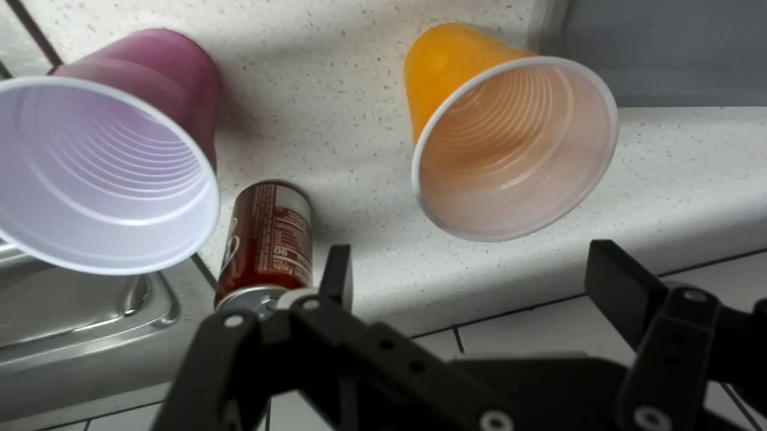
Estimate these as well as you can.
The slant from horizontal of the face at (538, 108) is 76°.
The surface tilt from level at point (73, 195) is 72°.
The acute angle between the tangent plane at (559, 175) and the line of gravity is 10°.
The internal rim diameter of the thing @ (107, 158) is 9 cm.
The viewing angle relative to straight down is 40°.
